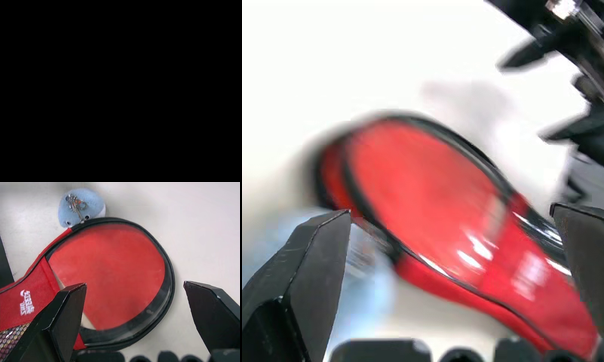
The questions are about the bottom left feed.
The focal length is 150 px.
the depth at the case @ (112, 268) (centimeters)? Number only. 22.3
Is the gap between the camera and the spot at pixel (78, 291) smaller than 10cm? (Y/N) Y
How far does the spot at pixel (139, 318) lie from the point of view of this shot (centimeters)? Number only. 19.4
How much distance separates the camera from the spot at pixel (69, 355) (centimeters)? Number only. 7.2
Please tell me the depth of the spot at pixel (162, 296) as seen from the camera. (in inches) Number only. 8.1
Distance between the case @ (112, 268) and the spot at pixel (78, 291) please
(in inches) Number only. 5.5
